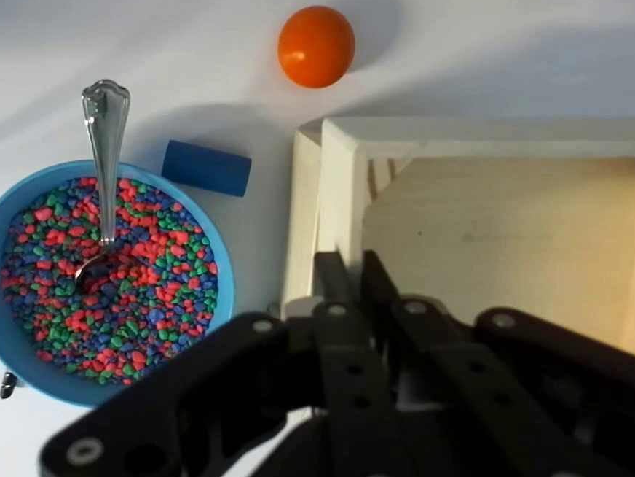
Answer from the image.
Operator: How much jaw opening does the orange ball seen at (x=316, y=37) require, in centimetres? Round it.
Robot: 5 cm or so.
